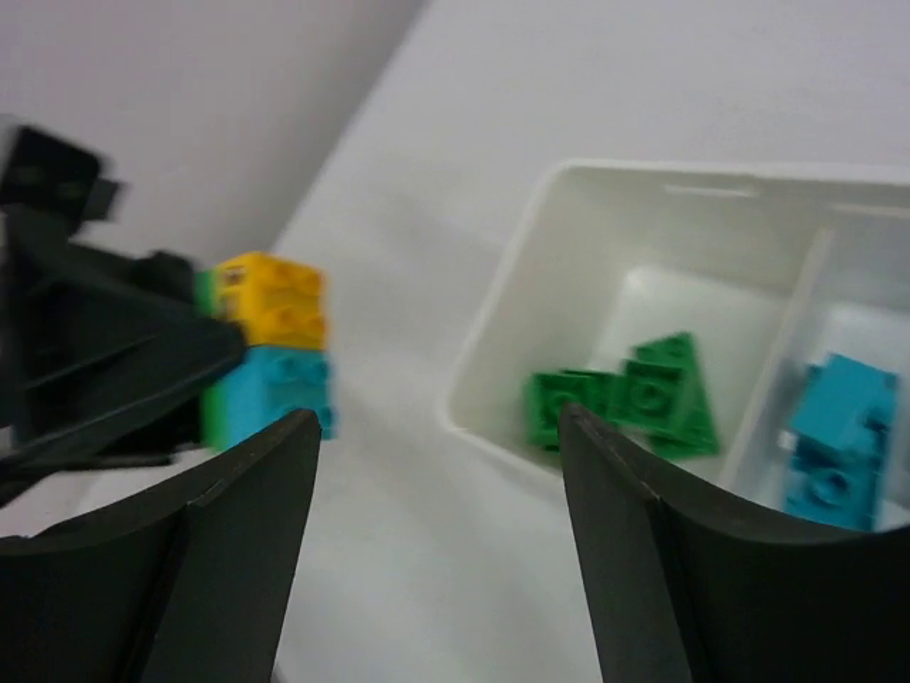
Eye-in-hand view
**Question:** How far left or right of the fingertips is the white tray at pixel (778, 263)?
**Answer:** right by 15.4 centimeters

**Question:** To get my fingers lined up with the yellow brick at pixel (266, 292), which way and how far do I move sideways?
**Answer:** left by 5.8 centimeters

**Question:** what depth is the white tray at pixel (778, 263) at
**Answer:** 25.7 centimeters

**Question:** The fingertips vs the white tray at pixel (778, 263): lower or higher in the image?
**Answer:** lower

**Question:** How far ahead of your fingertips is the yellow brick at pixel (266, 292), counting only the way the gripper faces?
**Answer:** 5.2 centimeters

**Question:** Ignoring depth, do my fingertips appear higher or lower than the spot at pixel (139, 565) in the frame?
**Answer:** higher

